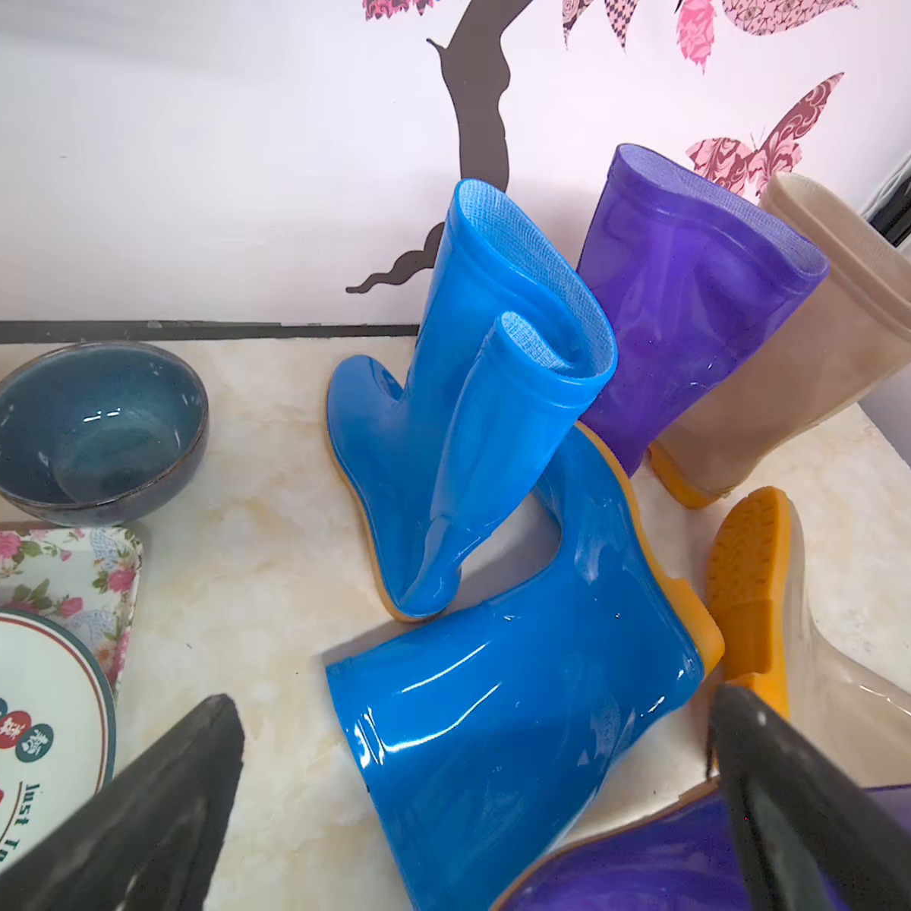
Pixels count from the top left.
Measured from the fingertips, the grey-blue bowl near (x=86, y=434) is 42 cm away.
